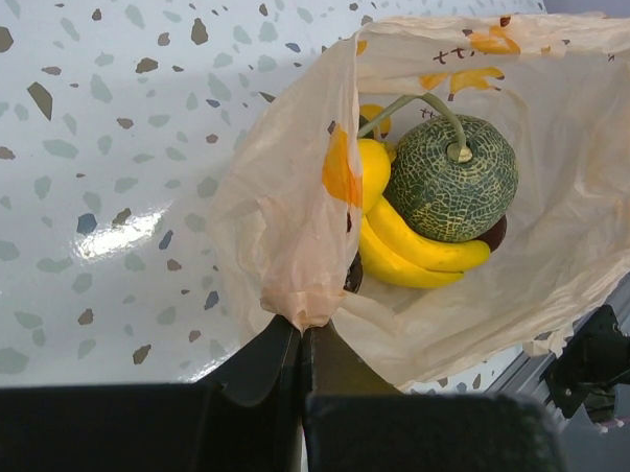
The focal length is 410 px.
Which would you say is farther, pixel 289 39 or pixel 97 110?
pixel 289 39

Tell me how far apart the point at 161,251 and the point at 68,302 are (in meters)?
0.069

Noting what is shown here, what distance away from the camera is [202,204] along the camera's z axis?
0.331 meters

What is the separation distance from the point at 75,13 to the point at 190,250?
195mm

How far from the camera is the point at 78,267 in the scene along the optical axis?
0.924 feet

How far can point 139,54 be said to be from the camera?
323 mm

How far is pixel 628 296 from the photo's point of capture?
65.7 cm

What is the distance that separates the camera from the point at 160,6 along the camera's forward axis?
1.104 feet

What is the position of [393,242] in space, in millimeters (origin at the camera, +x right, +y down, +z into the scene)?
(68, 6, 351)

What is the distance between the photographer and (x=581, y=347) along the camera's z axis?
1.788 ft

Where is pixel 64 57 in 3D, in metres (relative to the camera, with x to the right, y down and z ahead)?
(-0.181, -0.128, 0.296)

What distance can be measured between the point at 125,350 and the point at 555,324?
29.0cm

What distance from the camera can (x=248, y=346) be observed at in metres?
0.096

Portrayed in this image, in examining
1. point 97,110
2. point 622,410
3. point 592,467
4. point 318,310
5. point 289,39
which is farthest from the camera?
point 622,410

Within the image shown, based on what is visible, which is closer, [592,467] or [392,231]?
[392,231]

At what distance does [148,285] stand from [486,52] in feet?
0.898

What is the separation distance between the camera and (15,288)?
0.862ft

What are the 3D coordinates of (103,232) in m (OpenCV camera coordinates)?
(-0.150, -0.003, 0.293)

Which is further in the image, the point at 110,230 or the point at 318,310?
the point at 110,230

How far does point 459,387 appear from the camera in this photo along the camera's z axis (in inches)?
17.32

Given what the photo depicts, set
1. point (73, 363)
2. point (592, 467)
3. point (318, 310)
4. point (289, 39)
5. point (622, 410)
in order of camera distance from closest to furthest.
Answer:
1. point (318, 310)
2. point (73, 363)
3. point (289, 39)
4. point (592, 467)
5. point (622, 410)

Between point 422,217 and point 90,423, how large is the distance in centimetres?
33.2

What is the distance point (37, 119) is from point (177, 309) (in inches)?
6.42
